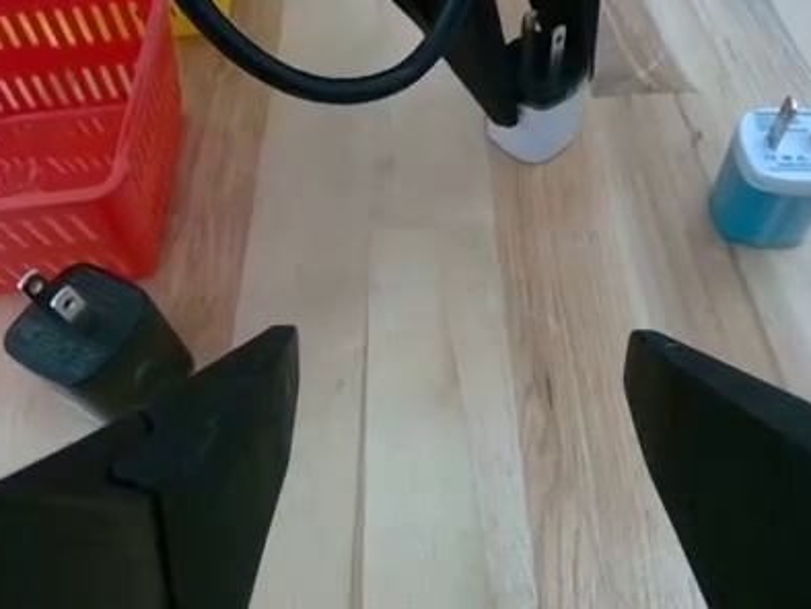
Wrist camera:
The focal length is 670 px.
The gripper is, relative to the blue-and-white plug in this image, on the left.
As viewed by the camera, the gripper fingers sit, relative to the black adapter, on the right.
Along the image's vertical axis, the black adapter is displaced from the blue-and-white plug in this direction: down.
